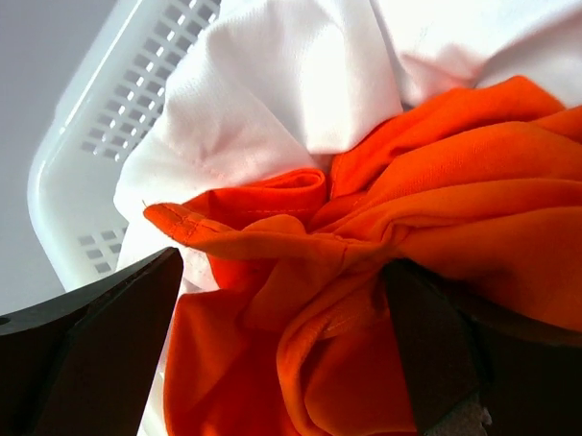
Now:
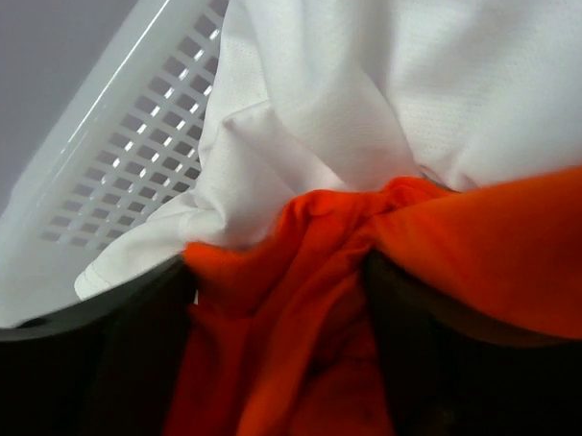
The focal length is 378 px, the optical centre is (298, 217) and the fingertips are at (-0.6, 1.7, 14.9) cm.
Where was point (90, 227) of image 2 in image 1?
[119, 140]
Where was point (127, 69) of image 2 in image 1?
out of view
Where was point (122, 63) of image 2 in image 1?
out of view
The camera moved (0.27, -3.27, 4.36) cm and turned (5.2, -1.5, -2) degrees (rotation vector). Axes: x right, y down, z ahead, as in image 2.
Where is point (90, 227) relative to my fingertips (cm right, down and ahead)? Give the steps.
Match in image 1: (119, 140)
Lens distortion: small
Without the rotation = (119, 140) rotated by (-5.2, 1.5, 2) degrees = (136, 170)
Parallax in y = 170 - 227 = -57 px
Pixels from centre = 170 - 217 = -47 px
Depth = (focal length * move down - pixels from centre * move ahead) / parallax = (378 * (-3.27) - (-47) * 4.36) / (-57) = (-1236.06 - (-204.92)) / (-57) = -1031.14 / (-57) = 18.1 cm
Right of the camera = (x - centre x) * depth / focal length = (90 - 298) * 18.1 / 378 = -10.0 cm
Down from the camera = (y - centre y) * depth / focal length = (227 - 217) * 18.1 / 378 = 0.5 cm
From the fingertips = (right, down, depth) - fingertips = (-10.0, 0.5, 18.1) - (-0.6, 1.7, 14.9) = (-9.4, -1.2, 3.2) cm
Is that point where the fingertips would close? no
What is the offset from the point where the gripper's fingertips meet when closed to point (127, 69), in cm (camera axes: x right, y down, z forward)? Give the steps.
Match in image 1: out of view, so can't triangulate
Estimated depth ≈ 14.7 cm
Right of the camera = (x - centre x) * depth / focal length = (127 - 298) * 14.7 / 378 = -6.6 cm
Down from the camera = (y - centre y) * depth / focal length = (69 - 217) * 14.7 / 378 = -5.8 cm
From the fingertips = (right, down, depth) - fingertips = (-6.6, -5.8, 14.7) - (-0.6, 1.7, 14.9) = (-6.0, -7.5, -0.2) cm
Is that point where the fingertips would close? no
